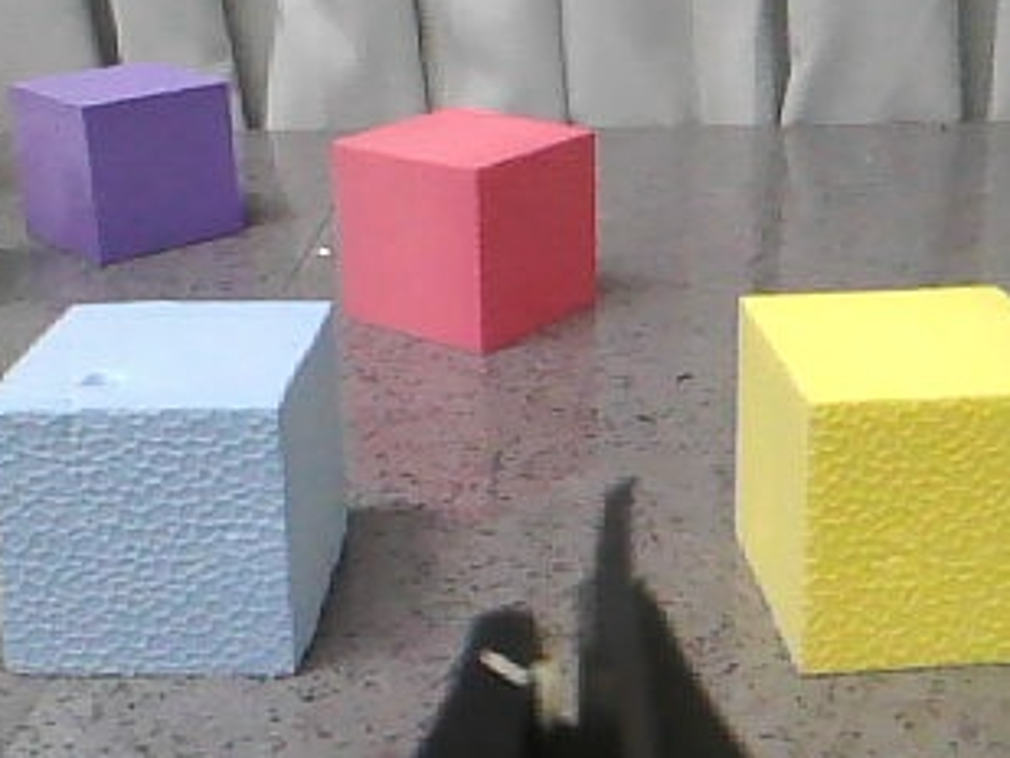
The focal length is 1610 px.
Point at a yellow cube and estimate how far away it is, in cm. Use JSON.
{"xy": [920, 445], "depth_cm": 30.7}
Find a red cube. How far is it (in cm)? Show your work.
Pixel: (462, 207)
Opposite edges: (341, 230), (593, 230)
Size in pixels = 593 − 341 = 252 px
Physical size ≈ 8.1 cm
Depth = focal length × physical size ÷ size in pixels = 1610 × 8.1 ÷ 252 = 51.8 cm
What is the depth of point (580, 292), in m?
0.529
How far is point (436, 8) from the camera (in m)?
0.777
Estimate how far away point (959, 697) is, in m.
0.314
